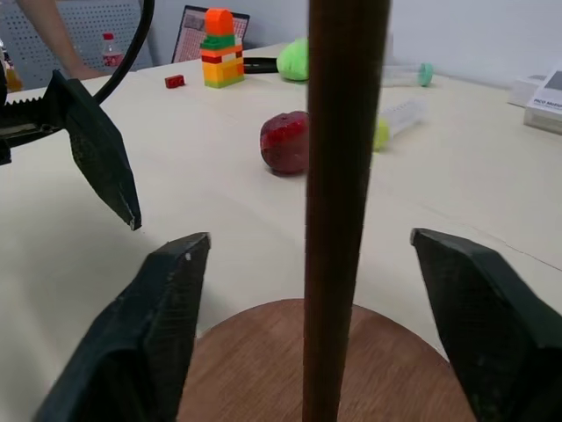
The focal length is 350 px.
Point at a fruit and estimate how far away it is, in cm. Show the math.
Position in the image: (284, 135)
Edge pixels: (284, 113), (284, 173)
Size in pixels = 173 − 113 = 60 px
Physical size ≈ 5.5 cm
Depth = focal length × physical size ÷ size in pixels = 350 × 5.5 ÷ 60 = 32.1 cm
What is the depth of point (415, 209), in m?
0.29
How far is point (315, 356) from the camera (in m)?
0.08
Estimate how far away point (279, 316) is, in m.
0.18
